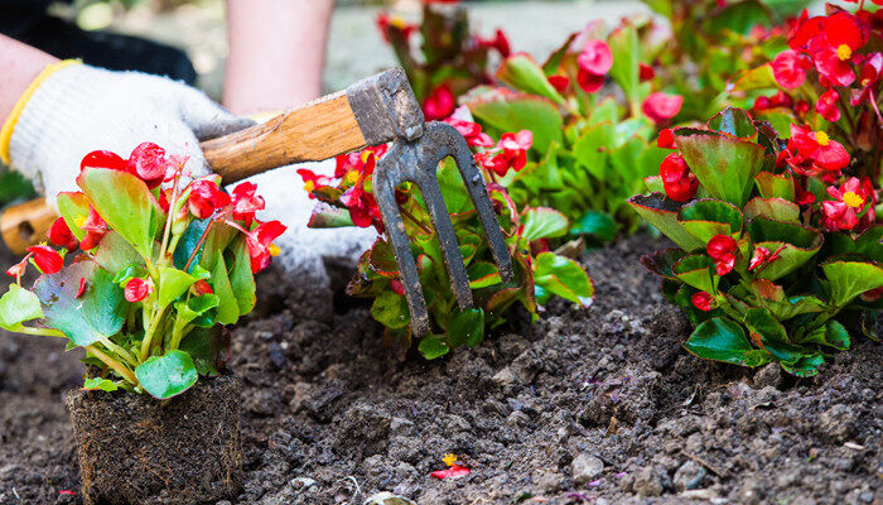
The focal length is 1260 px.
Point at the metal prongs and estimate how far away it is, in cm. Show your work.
Pixel: (426, 181)
Edge pixels: (426, 125), (426, 332)
Span in the image = 332 - 125 = 207 px
Real span ≈ 11.2 cm
Depth = focal length · real span / span in the image = 1260 · 11.2 / 207 = 68.2 cm
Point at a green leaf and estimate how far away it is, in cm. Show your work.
Pixel: (519, 115)
Edge pixels: (466, 97), (561, 130)
Span in the image = √((561 - 466)² + (130 - 97)²) = 101 px
Real span ≈ 6.8 cm
Depth = focal length · real span / span in the image = 1260 · 6.8 / 101 = 84.8 cm
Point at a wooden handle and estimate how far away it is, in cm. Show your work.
Pixel: (286, 139)
Edge pixels: (208, 163), (355, 120)
Span in the image = √((355 - 208)² + (163 - 120)²) = 153 px
Real span ≈ 8.6 cm
Depth = focal length · real span / span in the image = 1260 · 8.6 / 153 = 70.8 cm
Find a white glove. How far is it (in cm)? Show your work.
Pixel: (110, 123)
Edge pixels: (11, 138), (249, 120)
Span in the image = √((249 - 11)² + (138 - 120)²) = 239 px
Real span ≈ 14.4 cm
Depth = focal length · real span / span in the image = 1260 · 14.4 / 239 = 75.9 cm
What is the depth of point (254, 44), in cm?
101.0
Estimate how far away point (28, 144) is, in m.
0.774
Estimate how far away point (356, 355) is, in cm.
79.4
